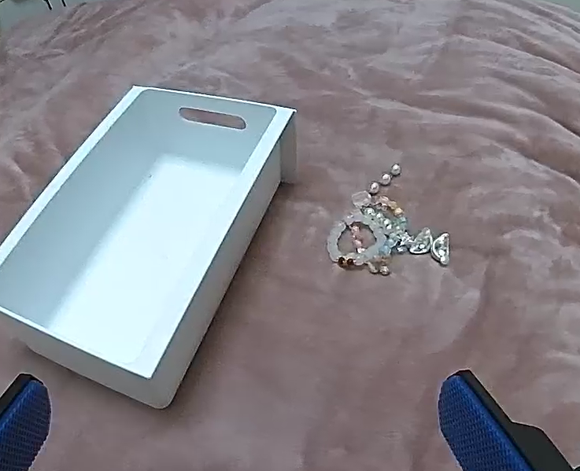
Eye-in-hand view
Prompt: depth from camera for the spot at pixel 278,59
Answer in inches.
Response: 28 in

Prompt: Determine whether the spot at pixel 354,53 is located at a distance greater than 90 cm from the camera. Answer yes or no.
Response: No

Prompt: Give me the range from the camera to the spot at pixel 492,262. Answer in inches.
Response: 16 in

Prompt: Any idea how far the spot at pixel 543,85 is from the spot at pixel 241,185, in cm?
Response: 45 cm

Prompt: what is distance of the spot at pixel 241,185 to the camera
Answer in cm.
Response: 40 cm

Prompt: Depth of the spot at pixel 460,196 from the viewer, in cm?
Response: 47 cm

